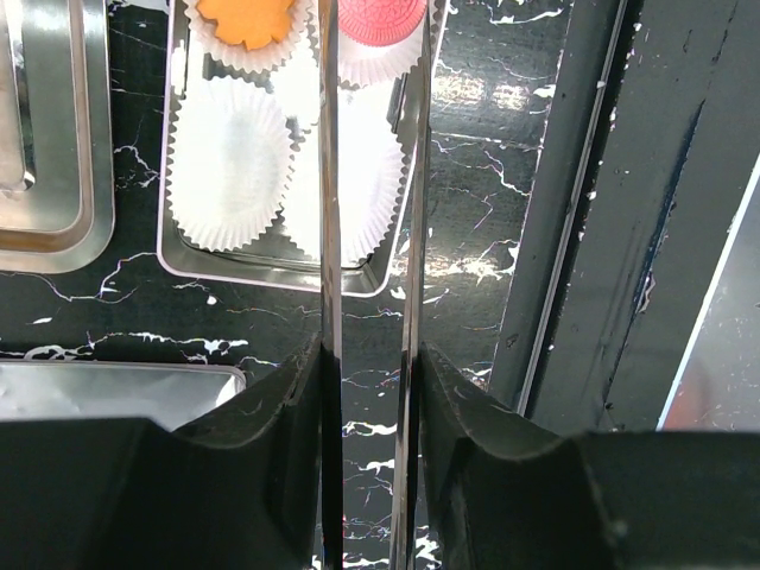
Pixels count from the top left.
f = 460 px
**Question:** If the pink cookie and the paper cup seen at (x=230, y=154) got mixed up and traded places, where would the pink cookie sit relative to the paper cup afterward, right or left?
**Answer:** left

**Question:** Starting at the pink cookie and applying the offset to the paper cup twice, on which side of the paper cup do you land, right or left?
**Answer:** left

